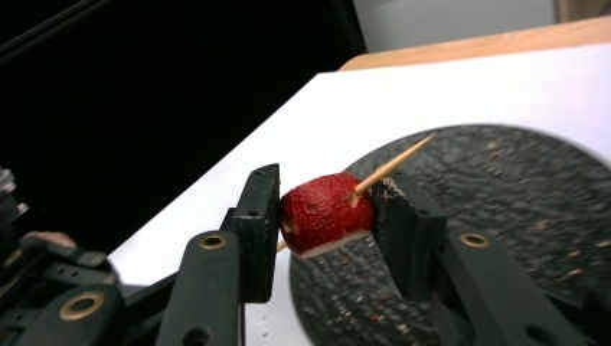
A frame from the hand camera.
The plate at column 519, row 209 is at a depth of 193 mm.
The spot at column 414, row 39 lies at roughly 1131 mm from the camera.
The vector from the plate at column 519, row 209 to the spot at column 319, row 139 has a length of 271 mm.
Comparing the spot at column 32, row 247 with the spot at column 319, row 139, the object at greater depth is the spot at column 319, row 139.
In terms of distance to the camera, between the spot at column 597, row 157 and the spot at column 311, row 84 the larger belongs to the spot at column 311, row 84.
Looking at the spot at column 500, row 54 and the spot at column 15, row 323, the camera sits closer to the spot at column 15, row 323.
